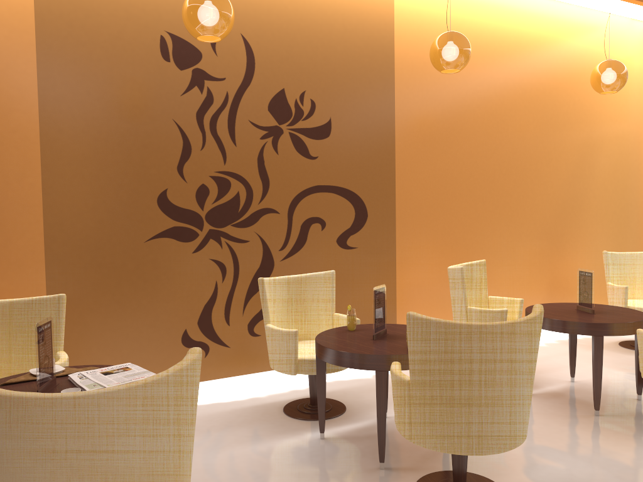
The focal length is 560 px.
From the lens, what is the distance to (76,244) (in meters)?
4.12

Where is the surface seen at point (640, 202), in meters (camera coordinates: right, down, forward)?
(4.17, -0.51, 7.29)

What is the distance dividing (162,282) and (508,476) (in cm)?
284

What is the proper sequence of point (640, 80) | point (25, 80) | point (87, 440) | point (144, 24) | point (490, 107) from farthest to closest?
point (640, 80) > point (490, 107) > point (144, 24) > point (25, 80) > point (87, 440)

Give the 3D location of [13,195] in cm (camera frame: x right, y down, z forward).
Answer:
(-217, -32, 392)

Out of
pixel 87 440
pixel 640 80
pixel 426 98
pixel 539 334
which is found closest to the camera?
pixel 87 440

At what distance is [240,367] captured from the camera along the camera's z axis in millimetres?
4771

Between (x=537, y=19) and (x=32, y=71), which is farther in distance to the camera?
(x=537, y=19)

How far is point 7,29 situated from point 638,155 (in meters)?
7.15

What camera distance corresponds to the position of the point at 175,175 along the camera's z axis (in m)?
4.45

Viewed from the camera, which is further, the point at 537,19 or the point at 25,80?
the point at 537,19

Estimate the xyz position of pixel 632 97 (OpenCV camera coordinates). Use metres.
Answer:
(3.97, -1.84, 7.12)

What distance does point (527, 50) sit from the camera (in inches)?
245

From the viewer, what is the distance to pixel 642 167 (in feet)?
23.9

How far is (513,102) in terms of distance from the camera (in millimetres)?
6153

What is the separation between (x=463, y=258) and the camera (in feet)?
19.4

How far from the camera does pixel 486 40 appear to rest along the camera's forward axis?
593 cm

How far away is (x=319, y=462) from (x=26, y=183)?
2.78 meters

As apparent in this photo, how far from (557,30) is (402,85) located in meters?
2.36

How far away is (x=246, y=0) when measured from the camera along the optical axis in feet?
15.3

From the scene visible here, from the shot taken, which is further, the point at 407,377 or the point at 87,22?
the point at 87,22

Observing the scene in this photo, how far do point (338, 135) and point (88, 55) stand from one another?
7.11ft

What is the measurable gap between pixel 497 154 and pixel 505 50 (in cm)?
113
